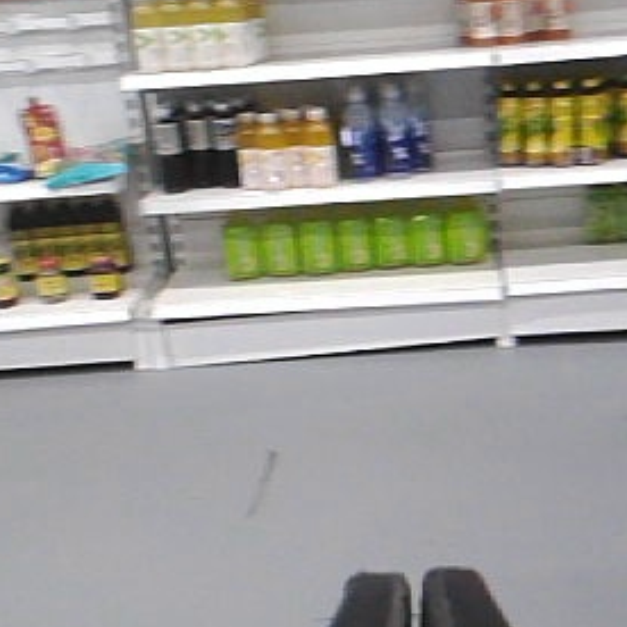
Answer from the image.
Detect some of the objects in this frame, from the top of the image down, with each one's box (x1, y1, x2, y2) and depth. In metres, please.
1. white store shelf: [120, 48, 493, 91], 2.719 m
2. white store shelf: [141, 168, 498, 216], 2.789 m
3. green bottle: [445, 202, 491, 266], 2.956 m
4. green bottle: [298, 211, 338, 275], 2.967 m
5. green bottle: [409, 211, 448, 266], 2.959 m
6. green bottle: [373, 214, 411, 268], 2.962 m
7. green bottle: [259, 218, 300, 277], 2.968 m
8. green bottle: [223, 220, 261, 279], 2.974 m
9. white store shelf: [148, 264, 502, 320], 2.959 m

